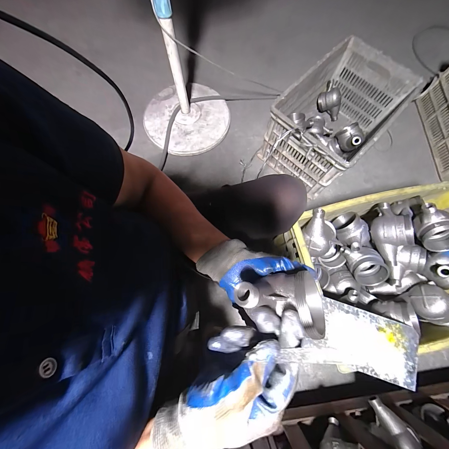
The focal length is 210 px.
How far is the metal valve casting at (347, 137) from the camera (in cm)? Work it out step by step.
Opposite edges: (337, 144), (362, 131)
Actual size ~ 10.0 cm
Size in pixels = sqrt((362 - 337)**2 + (144 - 131)**2) = 28 px
Depth = focal length * actual size / size in pixels = 210 * 10.0 / 28 = 75.0 cm
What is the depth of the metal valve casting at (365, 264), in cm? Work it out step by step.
Opposite edges: (353, 243), (380, 285)
Actual size ~ 13.4 cm
Size in pixels = sqrt((380 - 353)**2 + (285 - 243)**2) = 50 px
Depth = focal length * actual size / size in pixels = 210 * 13.4 / 50 = 56.3 cm
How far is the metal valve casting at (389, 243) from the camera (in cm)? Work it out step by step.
Opposite edges: (388, 202), (396, 285)
Actual size ~ 21.0 cm
Size in pixels = sqrt((396 - 388)**2 + (285 - 202)**2) = 83 px
Depth = focal length * actual size / size in pixels = 210 * 21.0 / 83 = 53.1 cm
